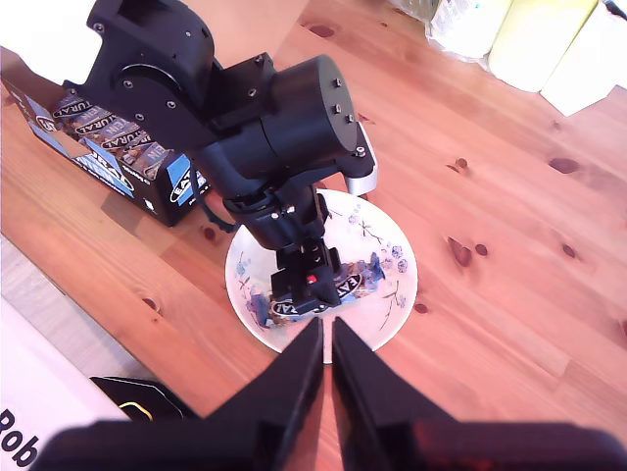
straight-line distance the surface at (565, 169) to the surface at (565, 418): 13 in.
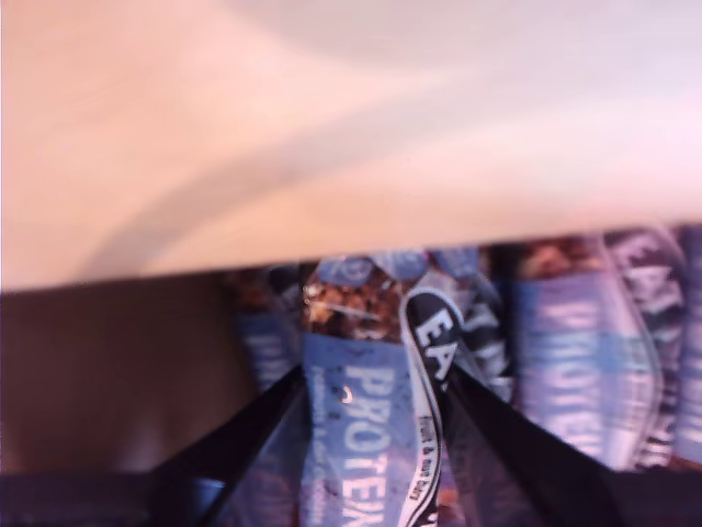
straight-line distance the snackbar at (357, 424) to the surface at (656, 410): 3 in.
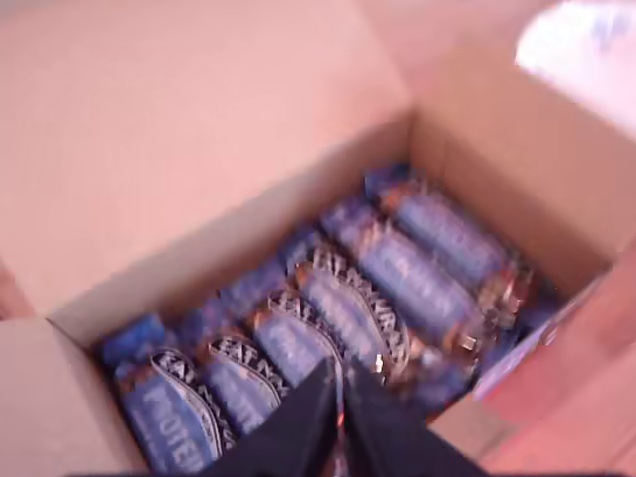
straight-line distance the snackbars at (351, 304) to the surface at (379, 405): 8 in.
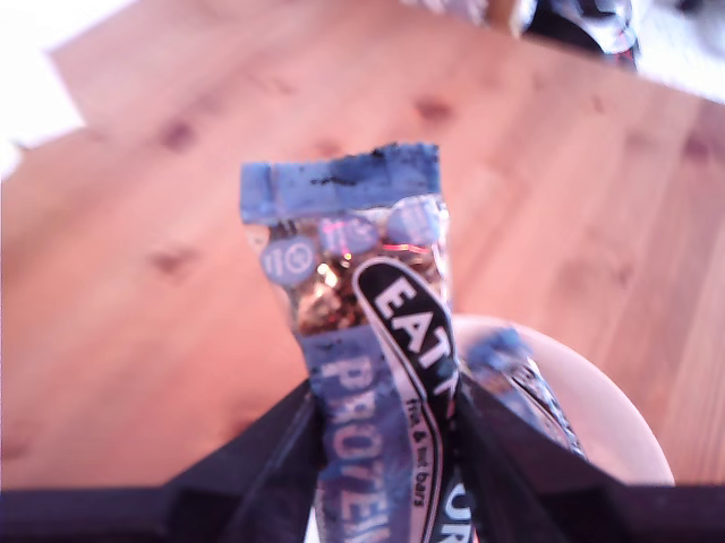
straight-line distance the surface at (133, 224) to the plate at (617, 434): 13 in.
